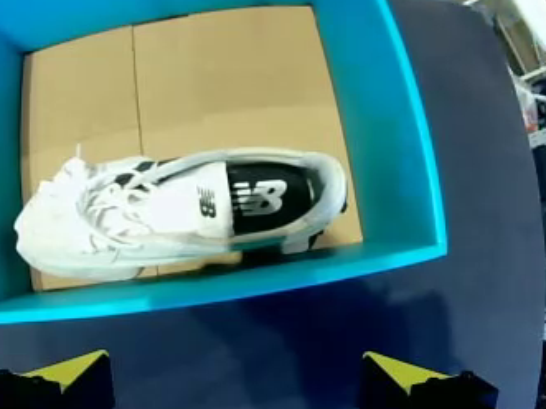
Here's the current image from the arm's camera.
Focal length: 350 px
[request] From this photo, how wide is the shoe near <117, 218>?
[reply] Probably around 7.3 centimeters.
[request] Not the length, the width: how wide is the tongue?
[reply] Looks like 4.4 centimeters.
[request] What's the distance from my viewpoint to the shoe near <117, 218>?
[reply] Around 24.6 centimeters.
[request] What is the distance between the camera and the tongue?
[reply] I'd say 23.9 centimeters.
